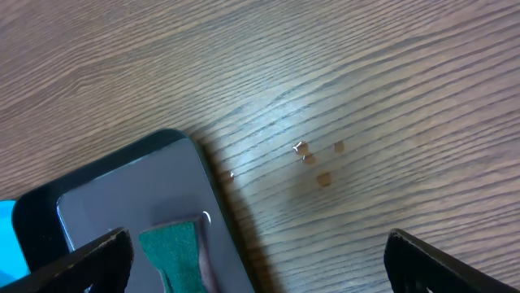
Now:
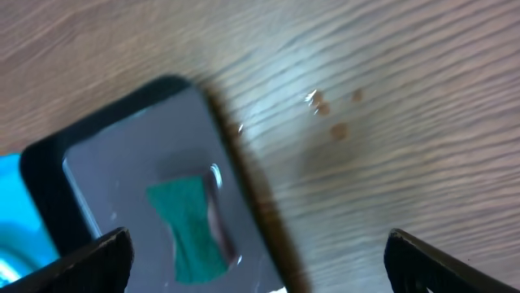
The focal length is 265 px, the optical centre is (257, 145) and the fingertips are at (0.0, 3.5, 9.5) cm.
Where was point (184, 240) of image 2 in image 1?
[175, 288]
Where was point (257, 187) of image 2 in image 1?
[248, 233]
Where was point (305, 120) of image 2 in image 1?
[292, 169]
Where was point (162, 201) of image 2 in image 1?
[153, 247]
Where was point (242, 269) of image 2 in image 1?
out of view
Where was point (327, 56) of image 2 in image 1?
[311, 111]
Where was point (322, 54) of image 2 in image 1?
[307, 108]
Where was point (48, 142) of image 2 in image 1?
[45, 187]
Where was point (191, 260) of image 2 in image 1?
out of view
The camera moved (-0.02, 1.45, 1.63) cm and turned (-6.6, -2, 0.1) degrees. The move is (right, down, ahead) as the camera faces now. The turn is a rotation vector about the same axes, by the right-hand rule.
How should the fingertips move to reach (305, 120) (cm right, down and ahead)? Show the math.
Match in image 1: (292, 169)
Lens distortion: small
With the camera's turn undone = (292, 169) rotated by (6.6, 2, -0.1) degrees = (301, 138)
Disparity in y = 138 - 120 = 18 px
Pixels from centre = 138 - 145 = -7 px
Depth = (focal length * move down - pixels from centre * move ahead) / disparity = (265 * 1.45 - (-7) * 1.63) / 18 = (384.25 - (-11.41)) / 18 = 395.66 / 18 = 22.0 cm
Right of the camera = (x - centre x) * depth / focal length = (305 - 257) * 22.0 / 265 = 4.0 cm
Down from the camera = (y - centre y) * depth / focal length = (120 - 145) * 22.0 / 265 = -2.1 cm
Offset = (right, down, depth) - fingertips = (4.0, -2.1, 22.0) - (0.0, 3.5, 9.5) = (4.0, -5.6, 12.5) cm
Between the fingers? no
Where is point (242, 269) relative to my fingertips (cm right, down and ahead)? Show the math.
Match in image 1: out of view, so can't triangulate
Depth by eye ~ 24.7 cm
Right of the camera = (x - centre x) * depth / focal length = (242 - 257) * 24.7 / 265 = -1.4 cm
Down from the camera = (y - centre y) * depth / focal length = (269 - 145) * 24.7 / 265 = 11.6 cm
Offset = (right, down, depth) - fingertips = (-1.4, 11.6, 24.7) - (0.0, 3.5, 9.5) = (-1.4, 8.1, 15.2) cm
Between the fingers? no
